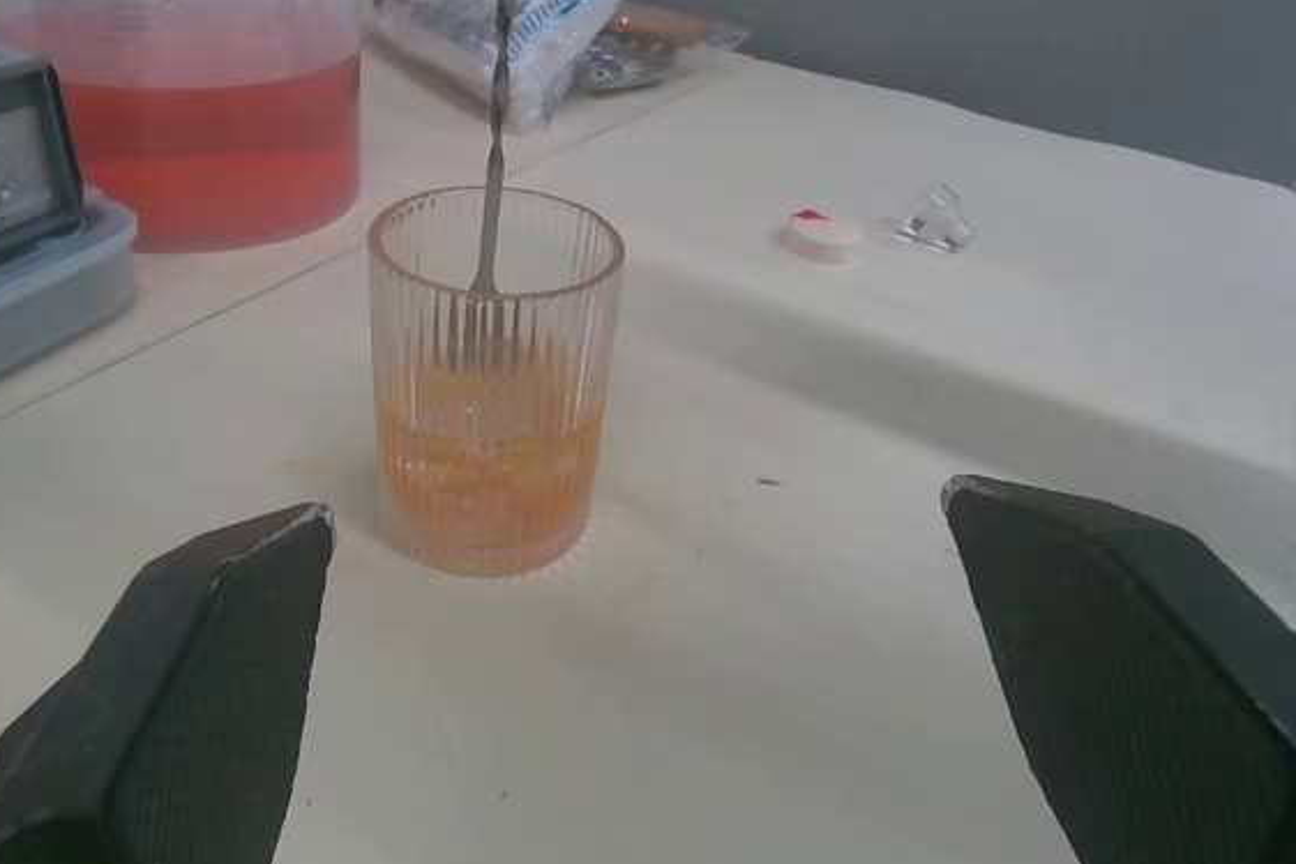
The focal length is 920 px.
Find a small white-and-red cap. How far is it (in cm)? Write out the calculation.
Location: (824, 236)
Edges: (784, 225), (856, 249)
Size in the image = √((856 − 784)² + (249 − 225)²) = 76 px
Actual size ≈ 3.8 cm
Depth = focal length × actual size / size in the image = 920 × 3.8 / 76 = 46.0 cm
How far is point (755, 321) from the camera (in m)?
0.405
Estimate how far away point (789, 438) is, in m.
0.335
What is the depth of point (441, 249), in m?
0.264
